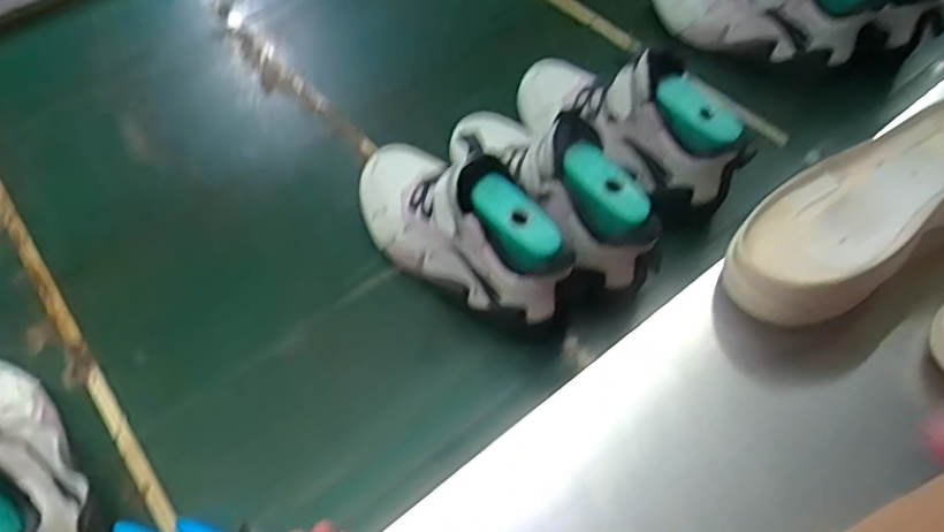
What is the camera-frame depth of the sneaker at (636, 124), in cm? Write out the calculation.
Edges: (529, 67), (727, 194)
Physical size across the view ≈ 20.7 cm
Size in the image = √((727 − 529)² + (194 − 67)²) = 235 px
Focal length ≈ 680 px
Depth = focal length × physical size ÷ size in the image = 680 × 20.7 ÷ 235 = 59.9 cm
